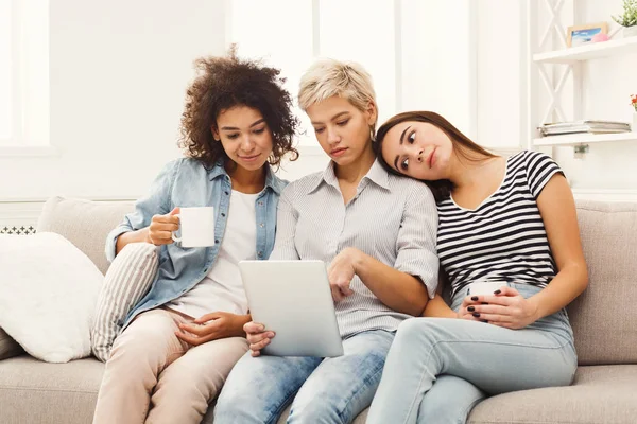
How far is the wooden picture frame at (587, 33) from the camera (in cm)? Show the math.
Edge pixels: (566, 37), (608, 31)
True size ≈ 21.6 cm
Size in pixels = √((608 - 566)² + (37 - 31)²) = 42 px
Focal length ≈ 790 px
Depth = focal length · true size / size in pixels = 790 · 21.6 / 42 = 406.3 cm
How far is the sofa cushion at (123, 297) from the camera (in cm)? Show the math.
Edge pixels: (155, 245), (92, 354)
True size ≈ 32.3 cm
Size in pixels = √((155 - 92)² + (354 - 245)²) = 126 px
Depth = focal length · true size / size in pixels = 790 · 32.3 / 126 = 202.5 cm
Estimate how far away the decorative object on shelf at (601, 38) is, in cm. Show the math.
Edge pixels: (592, 38), (608, 36)
True size ≈ 8.5 cm
Size in pixels = √((608 - 592)² + (38 - 36)²) = 16 px
Depth = focal length · true size / size in pixels = 790 · 8.5 / 16 = 419.7 cm
